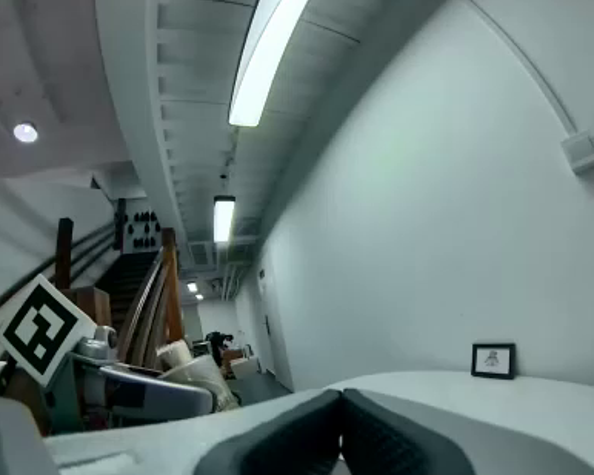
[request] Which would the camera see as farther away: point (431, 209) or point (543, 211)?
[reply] Point (431, 209).
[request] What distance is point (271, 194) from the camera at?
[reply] ~299.5 cm.
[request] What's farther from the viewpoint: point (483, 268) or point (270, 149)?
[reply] Point (270, 149).
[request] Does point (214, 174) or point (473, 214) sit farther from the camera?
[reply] Point (214, 174).
